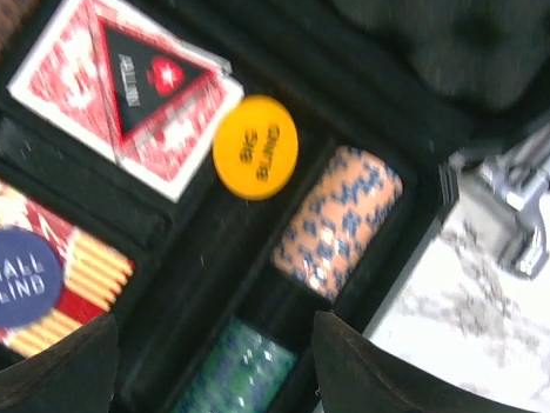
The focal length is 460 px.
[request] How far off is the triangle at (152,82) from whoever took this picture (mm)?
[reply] 212
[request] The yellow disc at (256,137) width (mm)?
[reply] 50
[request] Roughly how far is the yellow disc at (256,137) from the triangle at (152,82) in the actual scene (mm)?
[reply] 56
